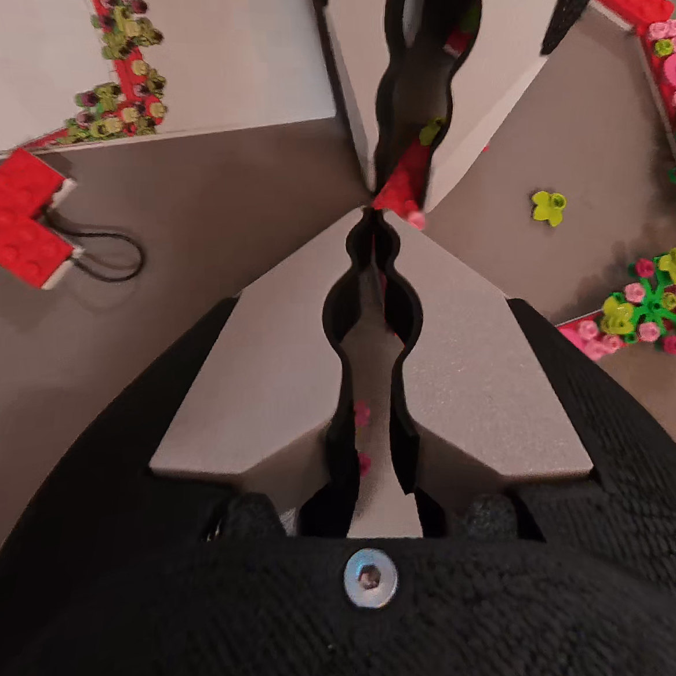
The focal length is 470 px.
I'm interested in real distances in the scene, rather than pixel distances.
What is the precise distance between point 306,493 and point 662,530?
50 millimetres

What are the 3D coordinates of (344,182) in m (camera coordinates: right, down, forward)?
(0.003, -0.060, 0.171)

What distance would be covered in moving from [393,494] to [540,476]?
0.397ft

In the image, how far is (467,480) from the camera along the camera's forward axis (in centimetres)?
7.0

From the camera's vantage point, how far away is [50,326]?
0.532 ft

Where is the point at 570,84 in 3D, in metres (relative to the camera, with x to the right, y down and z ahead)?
(0.102, -0.111, 0.181)

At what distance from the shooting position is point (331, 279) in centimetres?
10.1

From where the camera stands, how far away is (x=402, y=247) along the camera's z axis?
11.0cm

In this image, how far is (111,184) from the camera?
0.160 m

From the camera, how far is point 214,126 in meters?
0.163

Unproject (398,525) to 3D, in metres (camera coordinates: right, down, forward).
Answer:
(0.023, 0.065, 0.183)

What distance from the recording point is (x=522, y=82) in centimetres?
11.9

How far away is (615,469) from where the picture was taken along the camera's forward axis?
0.066 m

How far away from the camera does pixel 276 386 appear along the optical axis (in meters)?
0.081
